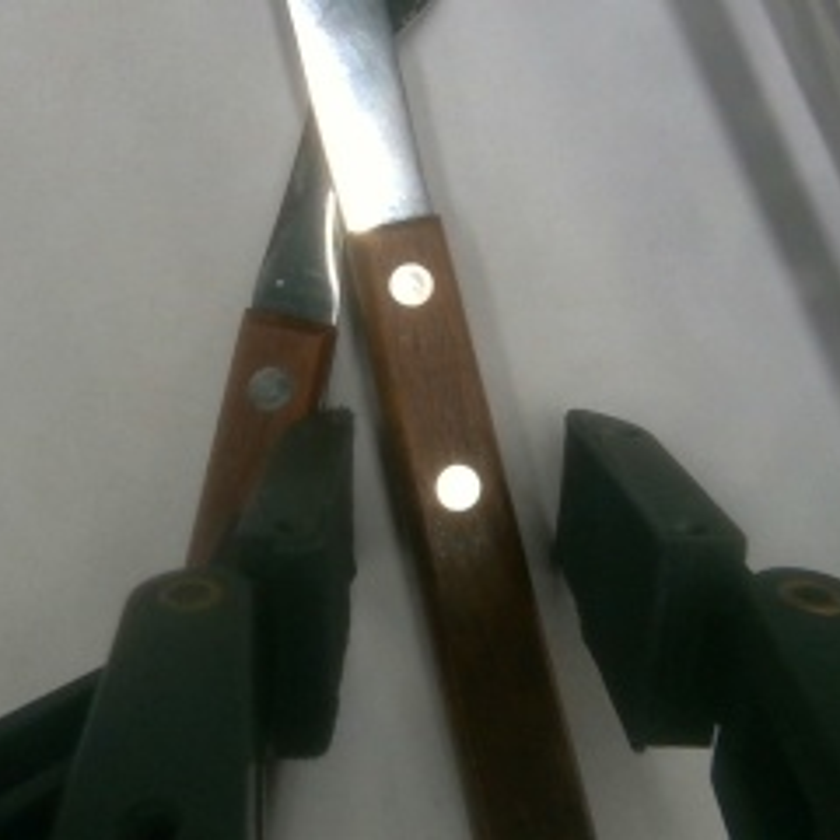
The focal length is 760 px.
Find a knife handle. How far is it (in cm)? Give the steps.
Pixel: (523, 785)
Opposite edges: (415, 549), (517, 525)
Apparent size = √((517 − 415)² + (549 − 525)²) = 105 px
Physical size ≈ 1.4 cm
Depth = focal length × physical size / apparent size = 760 × 1.4 / 105 = 10.1 cm
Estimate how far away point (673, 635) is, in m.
0.068
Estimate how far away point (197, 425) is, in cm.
11.2
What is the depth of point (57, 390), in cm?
11.2
